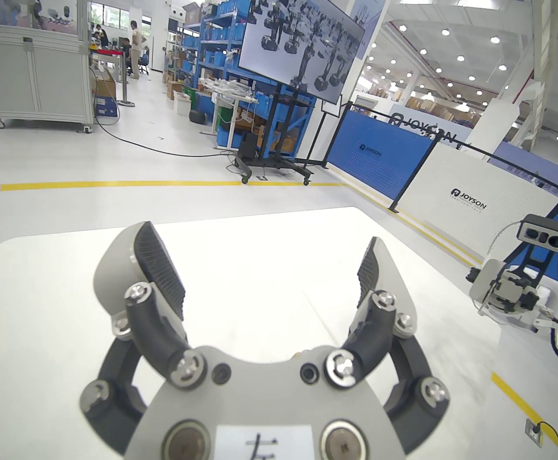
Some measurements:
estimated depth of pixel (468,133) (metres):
4.185
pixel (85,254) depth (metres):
0.334
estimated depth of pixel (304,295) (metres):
0.412
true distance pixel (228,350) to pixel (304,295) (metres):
0.180
